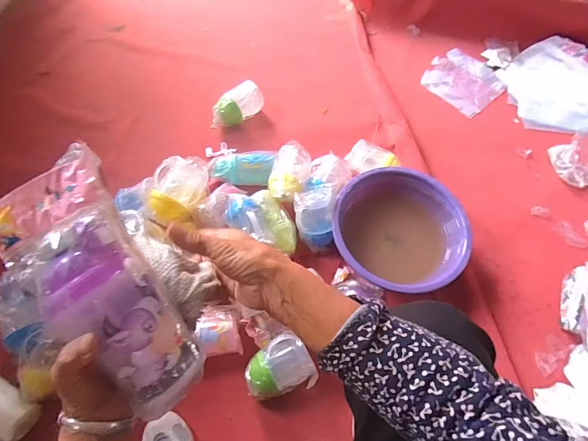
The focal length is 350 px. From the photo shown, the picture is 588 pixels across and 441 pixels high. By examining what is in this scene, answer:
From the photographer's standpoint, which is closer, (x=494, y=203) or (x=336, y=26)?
(x=494, y=203)

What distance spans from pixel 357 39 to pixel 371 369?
1.129 meters

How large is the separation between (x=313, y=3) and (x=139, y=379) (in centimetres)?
134.8

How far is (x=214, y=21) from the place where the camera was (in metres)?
1.239

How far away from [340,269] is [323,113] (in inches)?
19.10

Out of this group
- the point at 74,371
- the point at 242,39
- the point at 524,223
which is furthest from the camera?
the point at 242,39

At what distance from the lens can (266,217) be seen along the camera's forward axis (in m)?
0.801

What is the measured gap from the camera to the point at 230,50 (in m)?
1.150

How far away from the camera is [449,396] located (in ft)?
0.880

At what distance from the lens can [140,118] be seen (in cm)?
103.5

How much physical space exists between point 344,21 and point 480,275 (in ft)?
3.006

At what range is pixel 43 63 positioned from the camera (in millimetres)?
1040

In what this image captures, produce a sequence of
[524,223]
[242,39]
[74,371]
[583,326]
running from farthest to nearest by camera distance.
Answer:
[242,39] > [524,223] > [583,326] > [74,371]

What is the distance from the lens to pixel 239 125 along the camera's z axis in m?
1.004

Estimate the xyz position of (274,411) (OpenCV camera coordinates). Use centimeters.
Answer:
(-4.1, 38.6, 70.3)

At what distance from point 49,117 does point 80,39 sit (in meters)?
0.334

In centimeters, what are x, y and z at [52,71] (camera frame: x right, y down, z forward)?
(-73.7, -45.3, 103.2)

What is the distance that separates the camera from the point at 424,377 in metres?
0.275

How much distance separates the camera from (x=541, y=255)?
2.834 feet

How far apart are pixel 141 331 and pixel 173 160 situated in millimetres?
562

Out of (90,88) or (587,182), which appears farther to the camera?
(90,88)

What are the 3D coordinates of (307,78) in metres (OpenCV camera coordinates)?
(0.039, -0.440, 1.082)

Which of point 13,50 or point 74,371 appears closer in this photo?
point 74,371
